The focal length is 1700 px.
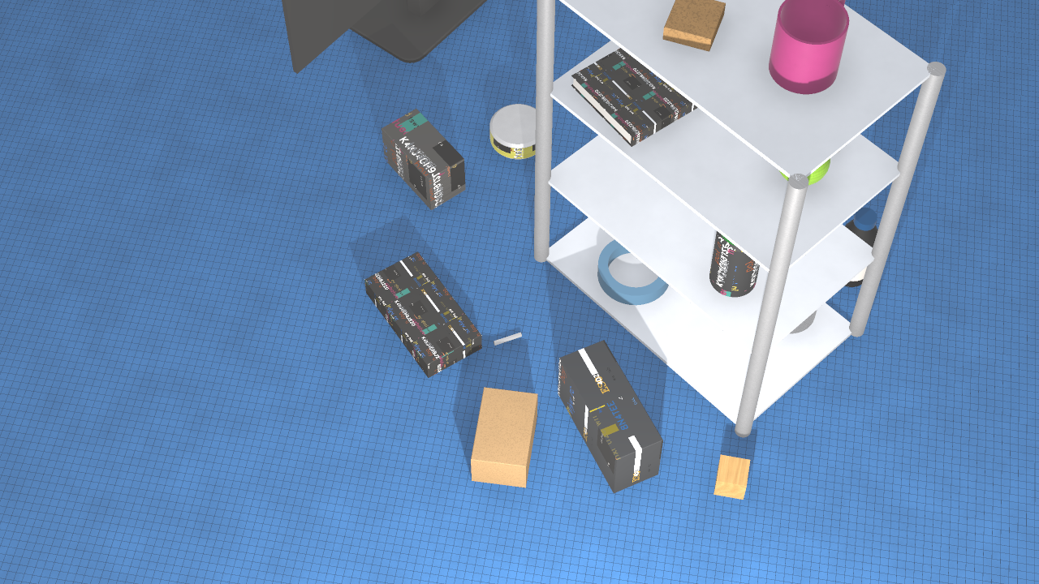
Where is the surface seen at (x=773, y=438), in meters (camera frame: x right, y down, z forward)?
(0.340, 0.196, 2.273)

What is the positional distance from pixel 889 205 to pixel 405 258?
0.68 metres

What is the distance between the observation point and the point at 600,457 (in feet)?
7.29

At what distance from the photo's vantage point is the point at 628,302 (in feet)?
7.81

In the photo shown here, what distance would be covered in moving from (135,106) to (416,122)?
17.86 inches

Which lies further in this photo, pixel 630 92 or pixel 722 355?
pixel 722 355

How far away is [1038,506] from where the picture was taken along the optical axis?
2217 mm

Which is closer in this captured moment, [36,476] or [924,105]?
[924,105]

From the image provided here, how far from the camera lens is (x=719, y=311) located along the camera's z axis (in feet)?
7.09

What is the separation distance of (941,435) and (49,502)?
1185 millimetres

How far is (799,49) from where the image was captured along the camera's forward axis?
183.5 cm

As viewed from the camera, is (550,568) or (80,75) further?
(80,75)

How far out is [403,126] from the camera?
2.48 meters

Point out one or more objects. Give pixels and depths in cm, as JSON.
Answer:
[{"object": "mug", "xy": [805, 57], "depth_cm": 184.2}, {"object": "box", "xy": [610, 416], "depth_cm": 218.3}]

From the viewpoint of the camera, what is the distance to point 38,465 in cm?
225.0

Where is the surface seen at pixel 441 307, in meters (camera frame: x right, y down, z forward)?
(-0.108, 0.022, 2.346)

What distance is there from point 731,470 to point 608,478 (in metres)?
0.16

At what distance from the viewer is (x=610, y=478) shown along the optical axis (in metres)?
2.22
